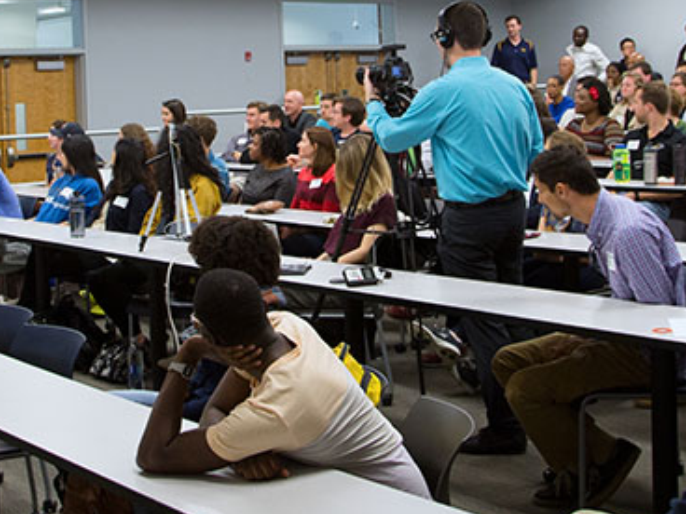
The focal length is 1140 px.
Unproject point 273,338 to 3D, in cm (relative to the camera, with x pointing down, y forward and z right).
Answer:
(19, 272, -17)

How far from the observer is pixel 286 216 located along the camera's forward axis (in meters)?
6.75

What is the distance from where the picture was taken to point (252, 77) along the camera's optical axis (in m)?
14.4

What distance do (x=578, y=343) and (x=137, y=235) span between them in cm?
321

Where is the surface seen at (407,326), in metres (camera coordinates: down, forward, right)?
(0.44, 7.44, 0.41)

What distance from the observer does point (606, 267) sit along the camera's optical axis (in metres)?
4.22

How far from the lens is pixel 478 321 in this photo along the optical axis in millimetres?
4667

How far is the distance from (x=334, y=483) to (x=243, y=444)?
0.22m

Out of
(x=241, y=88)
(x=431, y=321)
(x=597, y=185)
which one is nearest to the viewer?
(x=597, y=185)

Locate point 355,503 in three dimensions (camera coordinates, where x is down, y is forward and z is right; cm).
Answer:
(52, 252, 3)

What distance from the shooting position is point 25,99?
41.4 ft

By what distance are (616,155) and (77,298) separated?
3810mm

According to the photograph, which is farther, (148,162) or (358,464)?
(148,162)

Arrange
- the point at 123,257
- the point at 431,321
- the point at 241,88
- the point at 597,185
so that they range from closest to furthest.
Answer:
the point at 597,185 < the point at 123,257 < the point at 431,321 < the point at 241,88

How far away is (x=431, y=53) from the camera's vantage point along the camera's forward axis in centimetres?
1633

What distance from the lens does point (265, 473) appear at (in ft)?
8.76

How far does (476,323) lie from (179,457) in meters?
2.24

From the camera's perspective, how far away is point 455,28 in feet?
15.6

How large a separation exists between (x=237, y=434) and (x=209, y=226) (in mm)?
780

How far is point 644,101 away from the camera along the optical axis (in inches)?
297

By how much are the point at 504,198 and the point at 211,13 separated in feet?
31.9

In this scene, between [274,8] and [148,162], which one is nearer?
[148,162]
